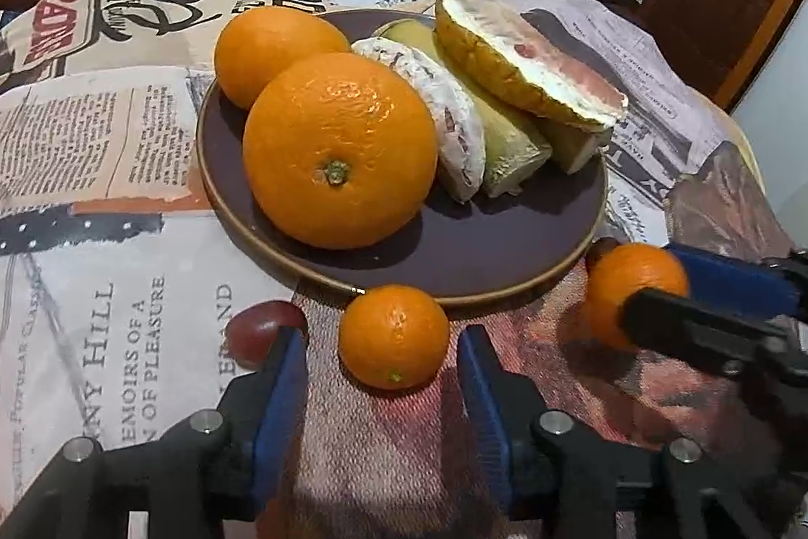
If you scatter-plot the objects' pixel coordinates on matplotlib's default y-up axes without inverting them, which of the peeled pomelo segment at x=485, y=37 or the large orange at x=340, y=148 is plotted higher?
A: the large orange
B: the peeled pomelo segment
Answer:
A
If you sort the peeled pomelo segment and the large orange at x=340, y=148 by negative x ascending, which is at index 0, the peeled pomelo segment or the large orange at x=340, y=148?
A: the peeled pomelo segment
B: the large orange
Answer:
A
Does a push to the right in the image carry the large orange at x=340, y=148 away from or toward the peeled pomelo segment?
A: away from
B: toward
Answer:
B
